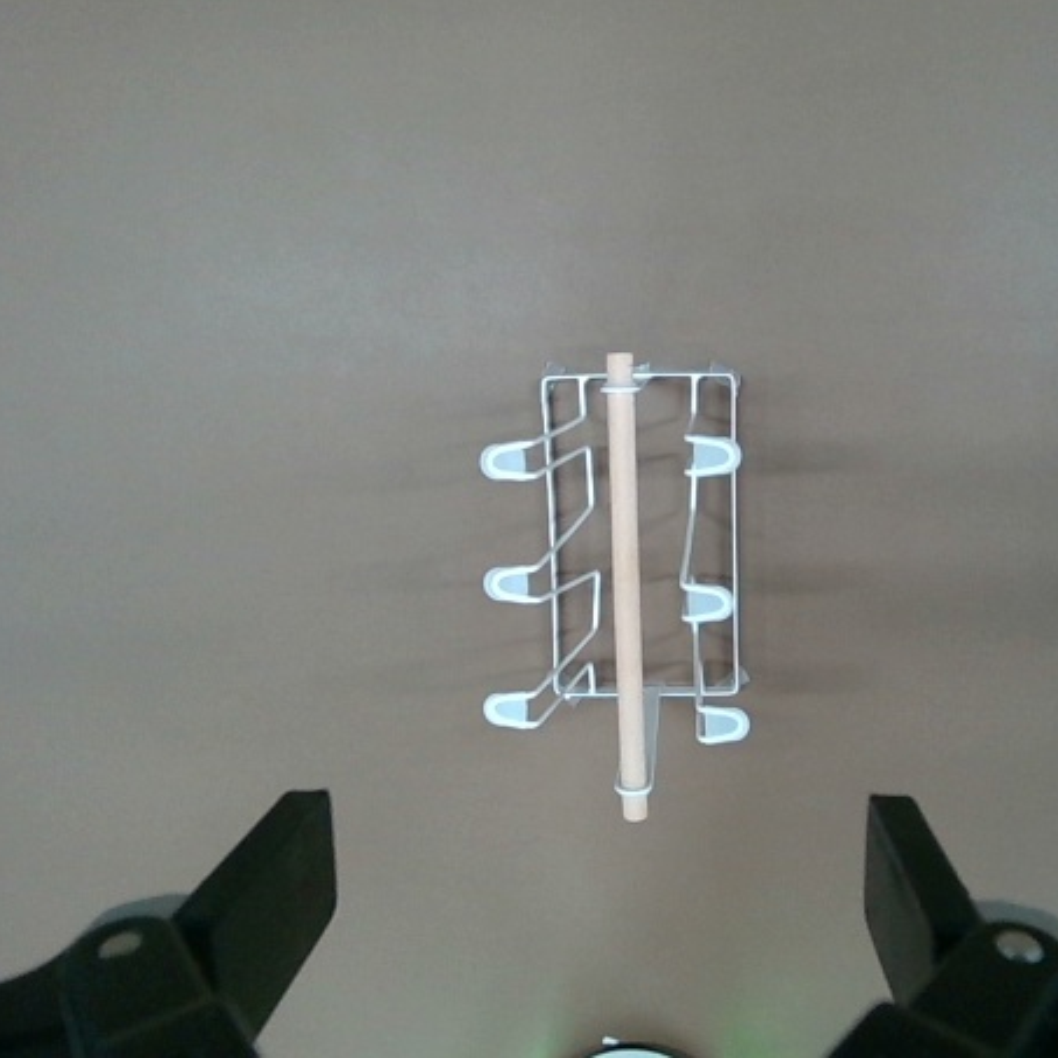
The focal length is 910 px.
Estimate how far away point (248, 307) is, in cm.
63.2
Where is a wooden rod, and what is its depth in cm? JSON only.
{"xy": [620, 363], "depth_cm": 45.0}
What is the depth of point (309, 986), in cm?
71.5
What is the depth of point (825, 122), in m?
0.597
